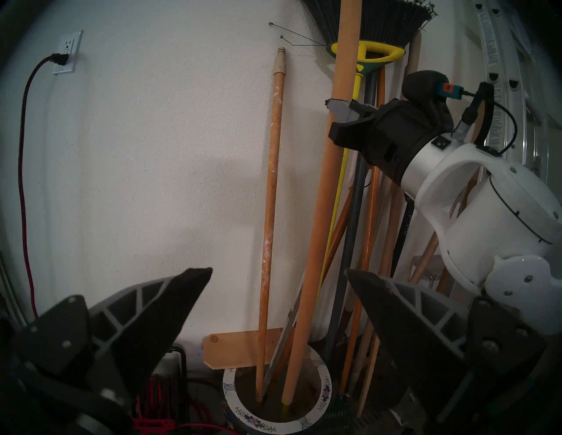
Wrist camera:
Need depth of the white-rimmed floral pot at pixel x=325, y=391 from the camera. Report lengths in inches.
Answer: 24.9 in
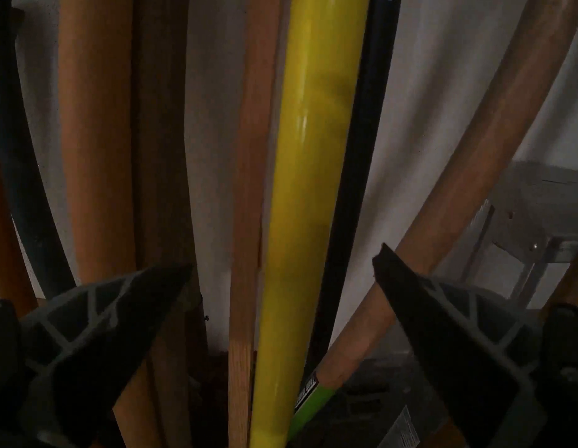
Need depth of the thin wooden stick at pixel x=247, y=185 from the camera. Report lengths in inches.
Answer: 8.0 in
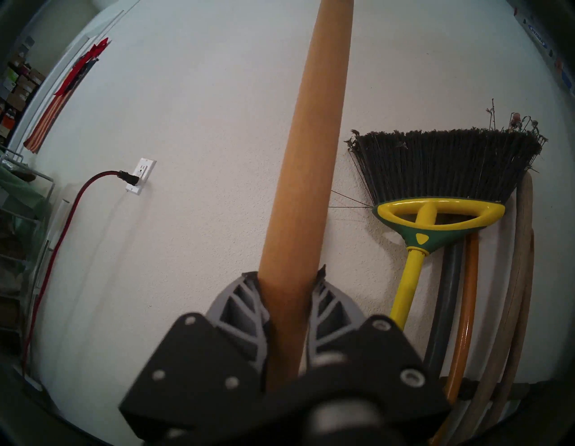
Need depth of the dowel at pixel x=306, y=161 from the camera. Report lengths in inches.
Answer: 4.3 in
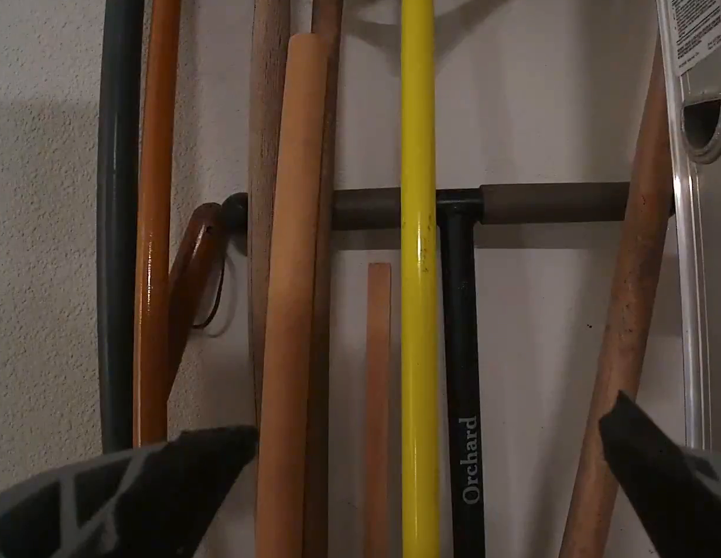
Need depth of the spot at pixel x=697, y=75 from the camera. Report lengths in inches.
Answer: 11.7 in
